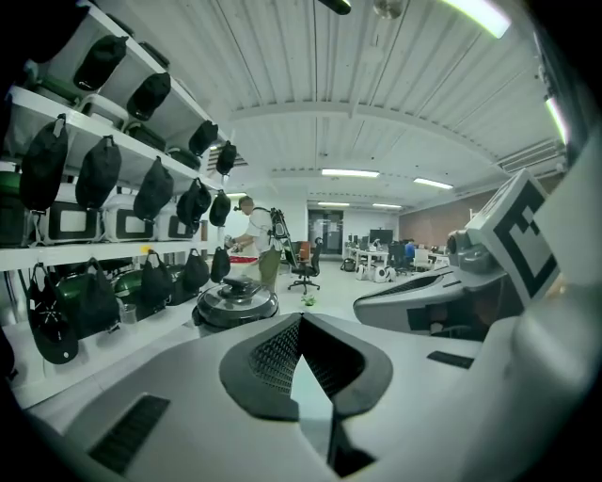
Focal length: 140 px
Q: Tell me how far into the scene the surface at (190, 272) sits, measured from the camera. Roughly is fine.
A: Around 66cm.
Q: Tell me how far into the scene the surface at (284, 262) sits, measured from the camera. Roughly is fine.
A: Around 422cm.
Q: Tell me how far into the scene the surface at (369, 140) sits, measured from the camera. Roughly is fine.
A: Around 213cm.
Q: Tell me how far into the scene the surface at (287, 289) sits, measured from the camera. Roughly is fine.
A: Around 294cm.
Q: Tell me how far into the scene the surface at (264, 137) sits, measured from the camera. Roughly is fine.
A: Around 225cm.
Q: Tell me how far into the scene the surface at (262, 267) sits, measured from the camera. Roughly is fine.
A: Around 168cm.
